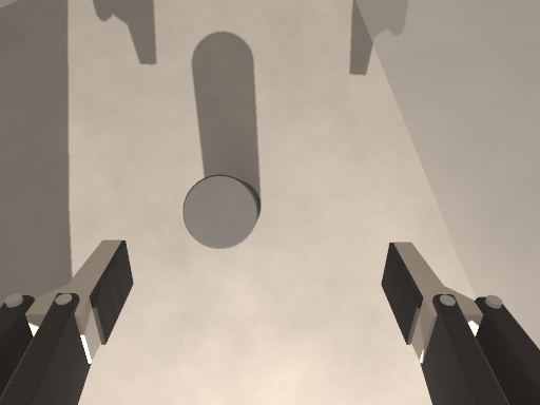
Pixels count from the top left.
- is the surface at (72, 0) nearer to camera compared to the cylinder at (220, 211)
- No.
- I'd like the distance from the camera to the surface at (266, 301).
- 0.256 metres.
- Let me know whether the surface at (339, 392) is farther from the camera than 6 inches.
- Yes.
